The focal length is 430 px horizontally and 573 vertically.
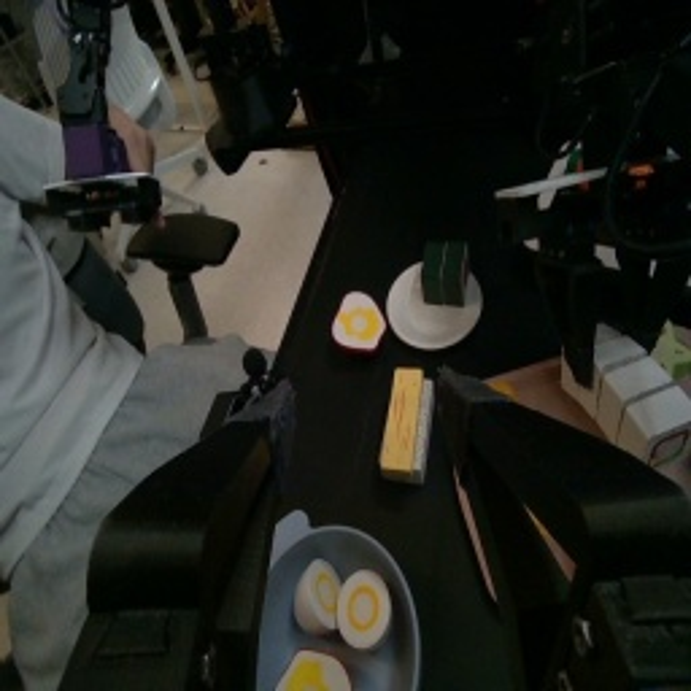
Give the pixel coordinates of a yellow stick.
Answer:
[406, 425]

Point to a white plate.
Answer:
(411, 319)

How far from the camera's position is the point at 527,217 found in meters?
0.29

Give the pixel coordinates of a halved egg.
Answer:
[360, 322]
